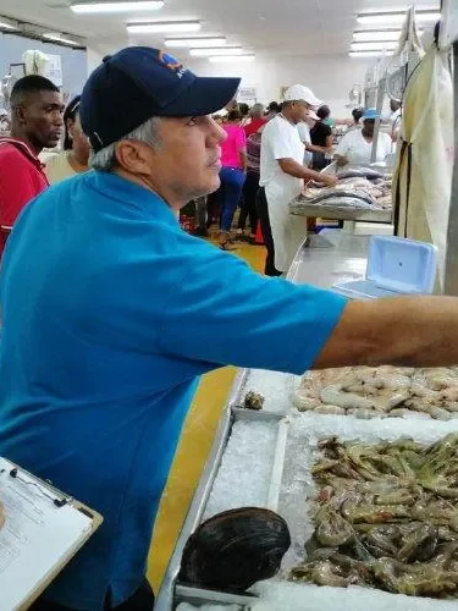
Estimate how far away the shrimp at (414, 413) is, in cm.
250.6
